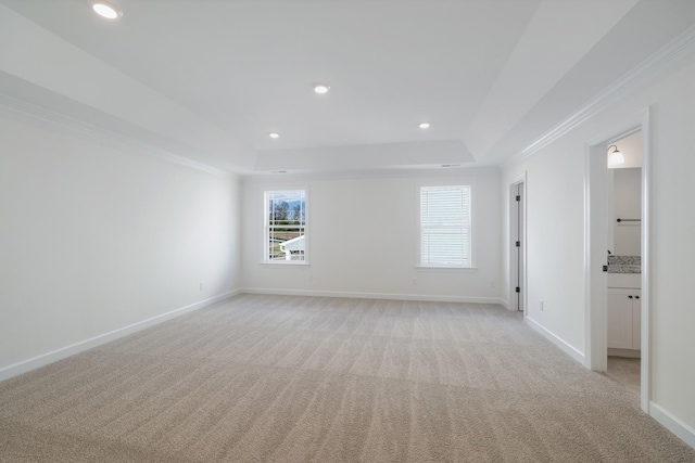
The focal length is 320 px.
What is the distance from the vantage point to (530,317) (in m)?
4.49

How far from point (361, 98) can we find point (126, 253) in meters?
3.52

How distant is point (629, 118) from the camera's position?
2.51m

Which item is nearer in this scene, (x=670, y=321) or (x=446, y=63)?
(x=670, y=321)

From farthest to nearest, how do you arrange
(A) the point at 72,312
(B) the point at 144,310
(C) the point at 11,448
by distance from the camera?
(B) the point at 144,310
(A) the point at 72,312
(C) the point at 11,448

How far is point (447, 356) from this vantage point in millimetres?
3410

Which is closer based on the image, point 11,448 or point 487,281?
point 11,448

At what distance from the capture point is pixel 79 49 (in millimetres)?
2627

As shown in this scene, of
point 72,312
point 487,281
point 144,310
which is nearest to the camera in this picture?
point 72,312

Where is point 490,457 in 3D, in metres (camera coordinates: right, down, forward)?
(0.84, 1.33, 1.88)

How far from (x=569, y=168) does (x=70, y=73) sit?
485cm

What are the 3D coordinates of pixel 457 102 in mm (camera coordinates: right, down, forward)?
(1267, -1485, 3666)

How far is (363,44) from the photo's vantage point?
2.54m

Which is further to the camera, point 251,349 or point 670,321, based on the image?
point 251,349

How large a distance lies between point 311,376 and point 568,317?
2.82 metres

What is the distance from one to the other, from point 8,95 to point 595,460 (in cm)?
514

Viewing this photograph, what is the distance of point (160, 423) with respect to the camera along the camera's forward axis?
7.24 ft

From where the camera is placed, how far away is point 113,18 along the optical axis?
2227 mm

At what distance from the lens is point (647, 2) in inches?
63.3

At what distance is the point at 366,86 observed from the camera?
129 inches

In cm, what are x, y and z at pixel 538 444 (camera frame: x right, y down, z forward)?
(119, 133, 199)

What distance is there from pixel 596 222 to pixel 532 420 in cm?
197

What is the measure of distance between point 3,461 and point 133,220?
9.51 ft
